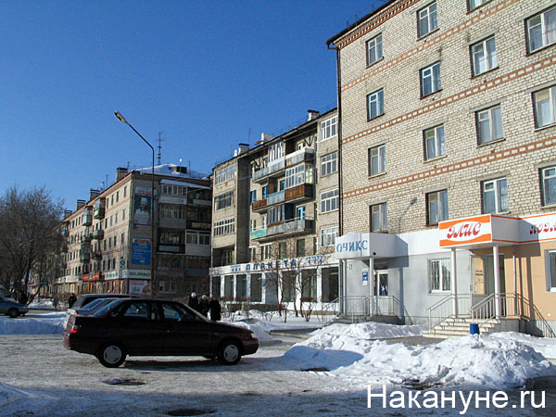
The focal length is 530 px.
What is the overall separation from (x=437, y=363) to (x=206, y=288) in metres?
53.3

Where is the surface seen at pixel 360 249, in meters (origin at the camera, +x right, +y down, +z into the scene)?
(3.87, 1.95, 25.12)

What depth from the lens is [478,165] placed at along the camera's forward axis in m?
21.7

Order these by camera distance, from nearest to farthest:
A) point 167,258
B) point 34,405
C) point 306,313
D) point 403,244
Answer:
point 34,405 < point 403,244 < point 306,313 < point 167,258

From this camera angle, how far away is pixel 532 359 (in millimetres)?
10453

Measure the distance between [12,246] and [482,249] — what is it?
39.7 metres

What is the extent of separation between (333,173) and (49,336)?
2528 centimetres

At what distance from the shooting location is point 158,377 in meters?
10.5

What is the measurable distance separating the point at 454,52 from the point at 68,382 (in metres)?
20.5

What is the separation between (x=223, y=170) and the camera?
59906mm

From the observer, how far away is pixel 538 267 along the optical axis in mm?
18906

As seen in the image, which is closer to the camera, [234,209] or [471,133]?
[471,133]

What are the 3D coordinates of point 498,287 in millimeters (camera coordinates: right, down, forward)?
(7939, 2858, 19203)

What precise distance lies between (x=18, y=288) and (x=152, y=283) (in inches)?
940

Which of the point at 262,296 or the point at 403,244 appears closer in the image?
the point at 403,244

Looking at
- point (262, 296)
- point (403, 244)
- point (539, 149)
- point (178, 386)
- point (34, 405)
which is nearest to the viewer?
point (34, 405)

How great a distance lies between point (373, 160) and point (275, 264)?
16844 mm

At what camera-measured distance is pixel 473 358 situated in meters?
10.3

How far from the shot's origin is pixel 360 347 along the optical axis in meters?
13.9

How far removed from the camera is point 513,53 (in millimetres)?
20703

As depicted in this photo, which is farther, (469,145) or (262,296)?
(262,296)

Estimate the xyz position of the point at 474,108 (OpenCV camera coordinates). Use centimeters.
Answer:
(818, -414, 2211)

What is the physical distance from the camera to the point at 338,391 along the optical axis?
365 inches
